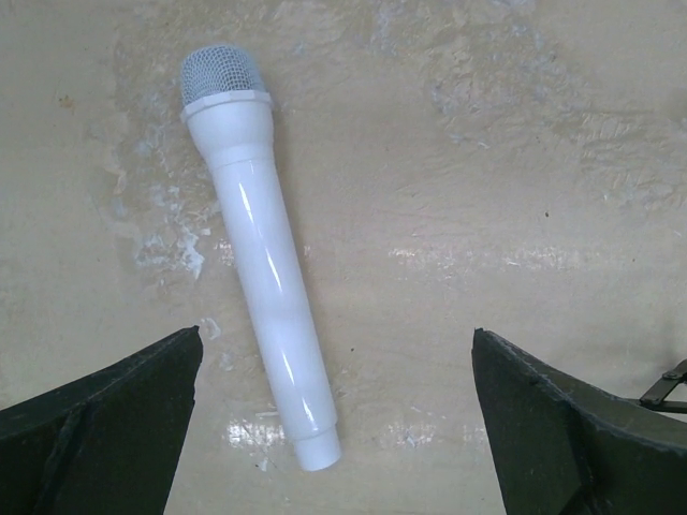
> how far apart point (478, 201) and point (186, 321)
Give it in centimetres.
19.0
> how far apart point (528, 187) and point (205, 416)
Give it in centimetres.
24.0
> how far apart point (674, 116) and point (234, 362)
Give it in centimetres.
30.9
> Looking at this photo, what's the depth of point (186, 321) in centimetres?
27.9
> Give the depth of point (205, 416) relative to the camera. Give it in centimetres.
27.8
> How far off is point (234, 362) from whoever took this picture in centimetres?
27.8
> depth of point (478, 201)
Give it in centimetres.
27.7
